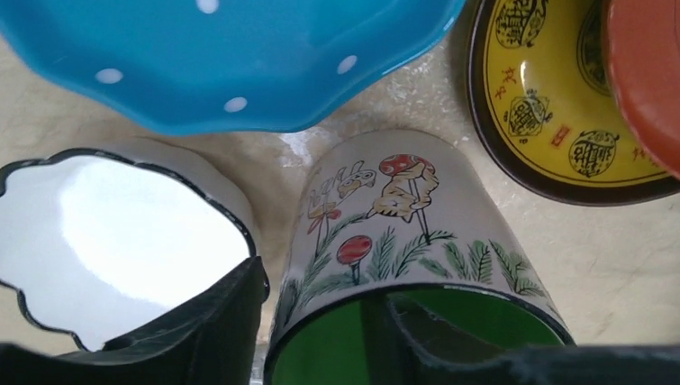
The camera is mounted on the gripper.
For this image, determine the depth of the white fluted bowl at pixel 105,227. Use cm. 22.0 cm
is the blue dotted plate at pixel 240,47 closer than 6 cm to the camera no
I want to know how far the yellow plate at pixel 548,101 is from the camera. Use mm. 181 mm
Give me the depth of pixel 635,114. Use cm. 15.6 cm
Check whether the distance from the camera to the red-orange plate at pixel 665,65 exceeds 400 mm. no
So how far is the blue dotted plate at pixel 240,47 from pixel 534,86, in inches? 5.1 in
